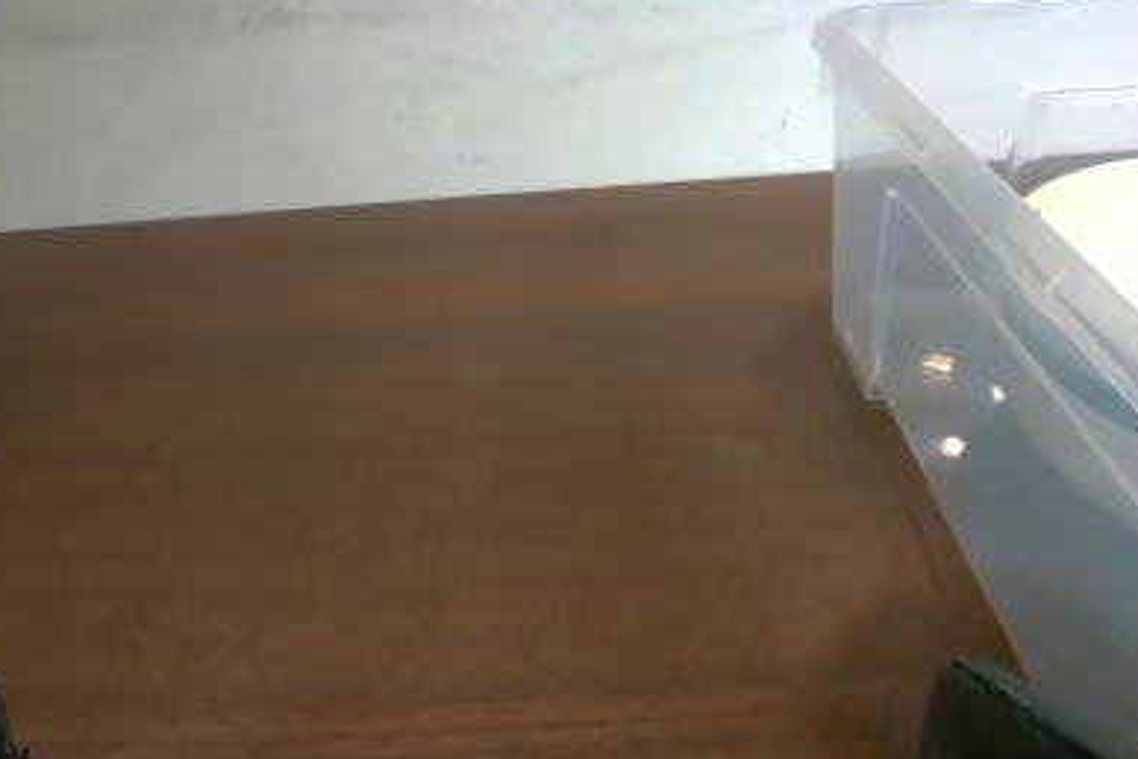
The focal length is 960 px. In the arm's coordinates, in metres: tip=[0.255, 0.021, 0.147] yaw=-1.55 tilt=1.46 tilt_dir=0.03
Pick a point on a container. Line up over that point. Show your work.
Container: pixel (1015, 101)
Going straight down, the gripper lands: below the picture
Offset right in the picture ≈ 0.222 m
Offset up in the picture ≈ 0.337 m
Picture right, in the arm's axes = (cos(yaw), sin(yaw)) = (cos(-1.55), sin(-1.55)) = (0.021, -1.000)
Picture up, in the arm's axes = (-sin(yaw), cos(yaw)) = (1.000, 0.021)
Move = offset right · picture right + offset up · picture up = 0.222 · (0.021, -1.000) + 0.337 · (1.000, 0.021) = (0.342, -0.215) m
Target = tip + move = (0.255, 0.021) + (0.342, -0.215) = (0.597, -0.194) m
Distance to move = √(0.342² + (-0.215)²) = 0.404 m
Already lined up (within 0.02 m)? 0.404 ≥ 0.02, so no
